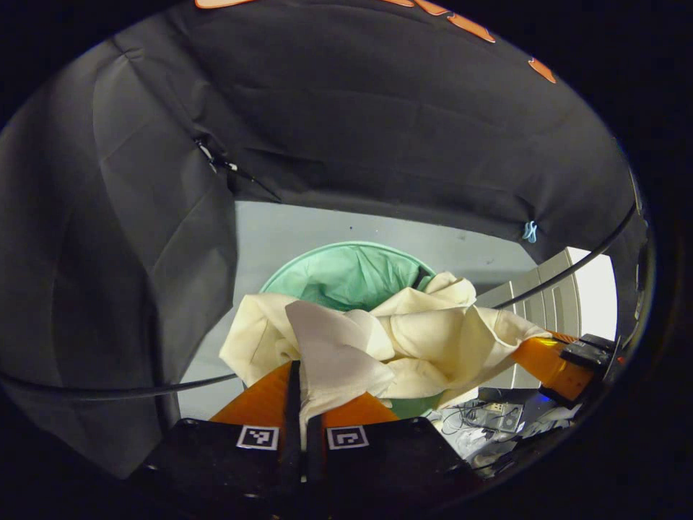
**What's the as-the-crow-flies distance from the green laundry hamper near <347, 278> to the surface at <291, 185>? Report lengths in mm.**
Close to 561 mm.

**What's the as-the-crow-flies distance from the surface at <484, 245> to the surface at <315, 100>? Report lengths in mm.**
Close to 1128 mm.

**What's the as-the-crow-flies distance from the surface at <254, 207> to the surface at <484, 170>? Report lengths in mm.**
Close to 1035 mm.

